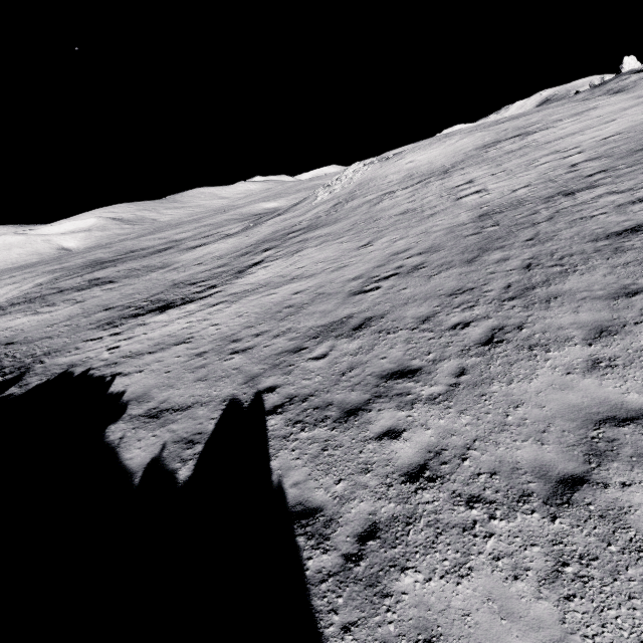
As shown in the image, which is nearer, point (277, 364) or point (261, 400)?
point (261, 400)

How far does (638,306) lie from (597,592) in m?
6.41

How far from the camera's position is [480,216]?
15891 millimetres

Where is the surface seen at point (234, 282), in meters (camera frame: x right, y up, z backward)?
(-6.03, 2.68, -22.31)

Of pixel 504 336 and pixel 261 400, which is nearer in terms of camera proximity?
pixel 504 336

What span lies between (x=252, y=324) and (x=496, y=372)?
10217mm

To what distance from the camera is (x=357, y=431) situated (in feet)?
23.2

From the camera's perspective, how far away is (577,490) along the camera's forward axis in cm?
473

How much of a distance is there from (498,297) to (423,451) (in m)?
5.80

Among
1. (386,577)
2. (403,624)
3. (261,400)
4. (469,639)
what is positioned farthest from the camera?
(261,400)

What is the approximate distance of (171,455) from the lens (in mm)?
8219

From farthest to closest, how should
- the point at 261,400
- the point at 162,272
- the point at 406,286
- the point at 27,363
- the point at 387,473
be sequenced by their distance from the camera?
the point at 162,272, the point at 27,363, the point at 406,286, the point at 261,400, the point at 387,473

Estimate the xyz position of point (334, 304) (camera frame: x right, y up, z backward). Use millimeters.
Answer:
(523, 690, -13391)

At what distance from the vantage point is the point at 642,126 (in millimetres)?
18438

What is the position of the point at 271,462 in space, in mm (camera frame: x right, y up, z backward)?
(-1091, -3097, -7055)

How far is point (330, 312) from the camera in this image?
12.8 meters

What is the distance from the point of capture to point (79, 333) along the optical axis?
21.4 m

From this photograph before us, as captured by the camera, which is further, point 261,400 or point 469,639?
point 261,400

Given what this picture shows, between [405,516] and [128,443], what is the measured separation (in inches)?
312

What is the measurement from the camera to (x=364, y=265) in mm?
16156

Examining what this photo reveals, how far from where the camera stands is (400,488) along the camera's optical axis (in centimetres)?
566

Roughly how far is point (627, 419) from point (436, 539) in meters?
3.80

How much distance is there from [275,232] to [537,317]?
1143 inches
